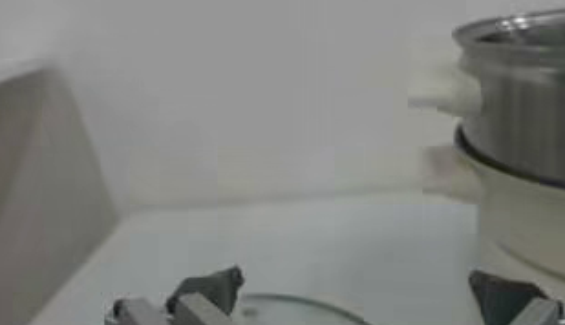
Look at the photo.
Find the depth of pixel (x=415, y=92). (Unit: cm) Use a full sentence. Seen from the camera, pixel (x=415, y=92) lies at a depth of 34.5 cm.
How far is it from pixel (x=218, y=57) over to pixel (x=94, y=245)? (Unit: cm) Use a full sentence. The 3D distance between pixel (x=218, y=57) and pixel (x=94, y=245) comes to 28.5 cm.
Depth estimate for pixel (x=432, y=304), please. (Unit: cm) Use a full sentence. Pixel (x=432, y=304) sits 43.9 cm from the camera.
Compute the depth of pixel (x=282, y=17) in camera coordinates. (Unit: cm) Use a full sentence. The distance between the lens and pixel (x=282, y=17) is 66.9 cm.
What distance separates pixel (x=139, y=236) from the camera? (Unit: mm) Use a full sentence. From where the picture was taken, pixel (x=139, y=236) is about 655 mm away.
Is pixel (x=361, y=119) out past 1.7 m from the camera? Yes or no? No
